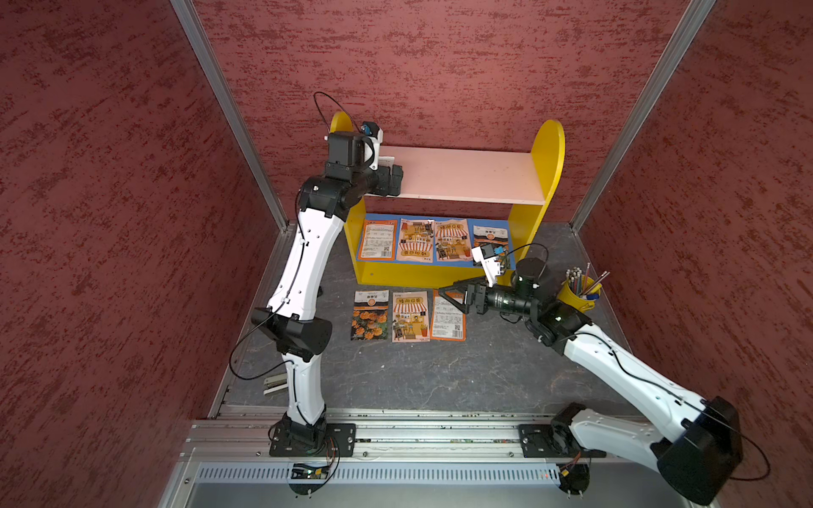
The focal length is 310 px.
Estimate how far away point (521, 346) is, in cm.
91.3
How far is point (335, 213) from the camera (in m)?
0.510
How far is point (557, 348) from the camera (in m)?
0.553
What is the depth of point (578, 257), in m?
1.161
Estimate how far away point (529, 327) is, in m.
0.576
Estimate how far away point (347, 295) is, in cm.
101.8
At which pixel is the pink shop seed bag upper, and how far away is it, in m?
(410, 309), 0.984 m
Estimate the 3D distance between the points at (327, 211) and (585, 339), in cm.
48.2
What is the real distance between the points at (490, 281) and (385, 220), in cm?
49.8
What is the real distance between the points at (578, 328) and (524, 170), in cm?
43.3
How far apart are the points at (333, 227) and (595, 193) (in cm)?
102.6
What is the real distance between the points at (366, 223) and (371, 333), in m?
0.359
